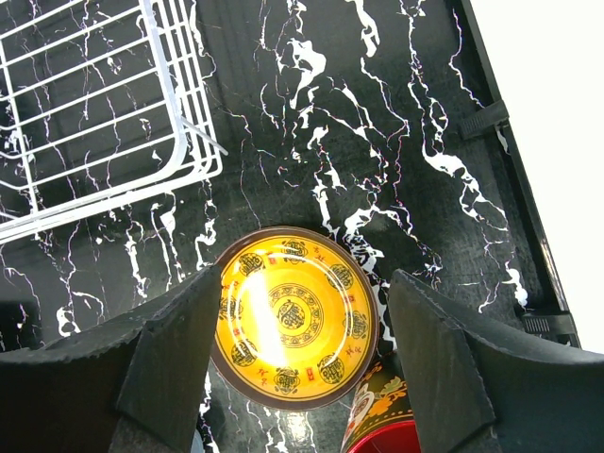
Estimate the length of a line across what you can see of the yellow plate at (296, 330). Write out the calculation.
Actual size: about 14.8 cm
Edge pixels: (291, 409), (302, 230)
Apparent size = sqrt((302 - 291)^2 + (409 - 230)^2) = 179 px
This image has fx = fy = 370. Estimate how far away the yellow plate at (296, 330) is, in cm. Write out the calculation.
Distance from the camera = focal length * actual size / apparent size = 370 * 14.8 / 179 = 30.6 cm
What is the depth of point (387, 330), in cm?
29.8
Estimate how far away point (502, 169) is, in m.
0.275
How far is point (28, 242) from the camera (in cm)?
38.1
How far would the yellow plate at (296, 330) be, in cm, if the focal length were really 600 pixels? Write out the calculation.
Distance from the camera = focal length * actual size / apparent size = 600 * 14.8 / 179 = 49.6 cm
